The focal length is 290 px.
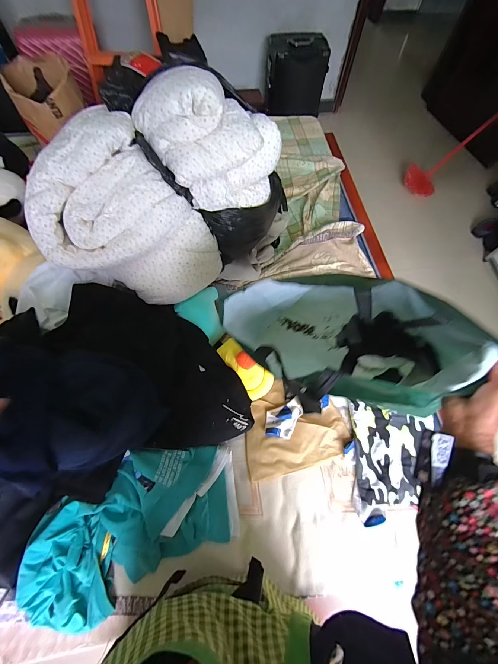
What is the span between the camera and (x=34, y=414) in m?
0.513

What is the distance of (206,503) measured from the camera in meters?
0.687

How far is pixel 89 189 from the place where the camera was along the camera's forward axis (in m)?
0.608

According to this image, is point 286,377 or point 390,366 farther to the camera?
point 390,366

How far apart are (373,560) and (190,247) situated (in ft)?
2.703

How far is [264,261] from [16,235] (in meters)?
0.700

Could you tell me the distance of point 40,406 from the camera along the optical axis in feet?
1.703

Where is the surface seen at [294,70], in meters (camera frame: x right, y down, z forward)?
(0.270, -1.540, 1.715)

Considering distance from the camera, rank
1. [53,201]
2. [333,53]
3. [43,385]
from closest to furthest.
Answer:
[43,385], [53,201], [333,53]

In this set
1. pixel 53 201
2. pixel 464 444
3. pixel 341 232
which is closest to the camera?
pixel 464 444

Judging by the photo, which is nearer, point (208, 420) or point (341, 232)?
point (208, 420)

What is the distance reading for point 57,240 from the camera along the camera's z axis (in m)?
0.622

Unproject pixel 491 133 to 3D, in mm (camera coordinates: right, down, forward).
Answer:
(1516, -1243, 1825)

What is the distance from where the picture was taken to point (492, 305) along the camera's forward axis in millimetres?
1548

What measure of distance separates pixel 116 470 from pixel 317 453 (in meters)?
0.479

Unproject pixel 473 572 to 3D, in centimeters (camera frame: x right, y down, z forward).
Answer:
(22.3, 23.9, 28.9)

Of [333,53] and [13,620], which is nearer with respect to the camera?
[13,620]

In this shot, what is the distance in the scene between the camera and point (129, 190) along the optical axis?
61.0cm

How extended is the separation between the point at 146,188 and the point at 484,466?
0.727 meters

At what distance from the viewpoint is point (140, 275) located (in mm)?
692

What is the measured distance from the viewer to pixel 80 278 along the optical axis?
70.7 centimetres

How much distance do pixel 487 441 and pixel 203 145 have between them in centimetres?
68.9

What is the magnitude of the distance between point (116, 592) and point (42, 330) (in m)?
0.592
